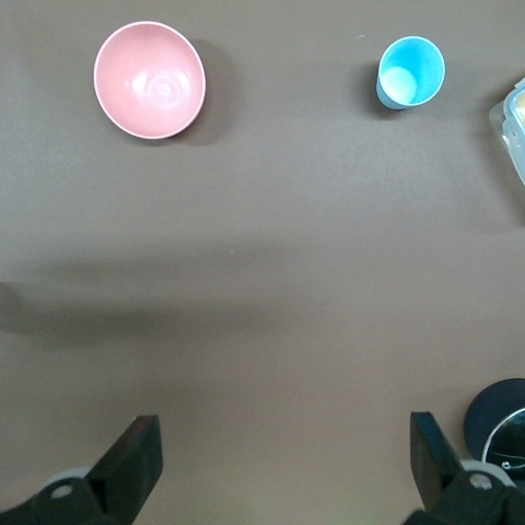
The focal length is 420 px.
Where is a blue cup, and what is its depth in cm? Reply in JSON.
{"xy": [411, 68], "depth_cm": 54.7}
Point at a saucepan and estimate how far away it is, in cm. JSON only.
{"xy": [523, 429], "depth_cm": 60.9}
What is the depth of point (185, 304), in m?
0.613
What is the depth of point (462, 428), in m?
0.656
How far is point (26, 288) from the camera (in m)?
0.604
